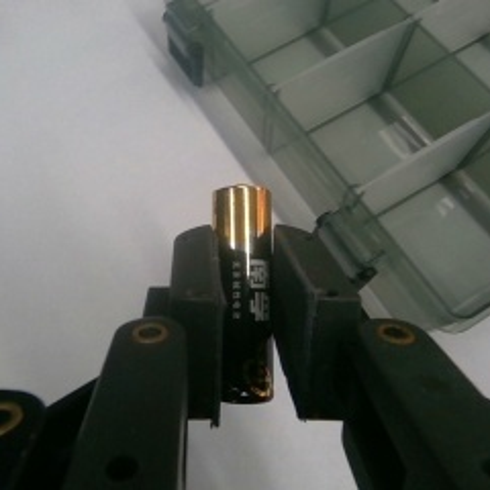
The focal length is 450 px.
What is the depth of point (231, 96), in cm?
19.7
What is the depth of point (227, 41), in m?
0.171
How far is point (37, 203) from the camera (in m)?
0.199
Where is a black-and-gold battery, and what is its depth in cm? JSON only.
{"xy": [241, 201], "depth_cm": 10.5}
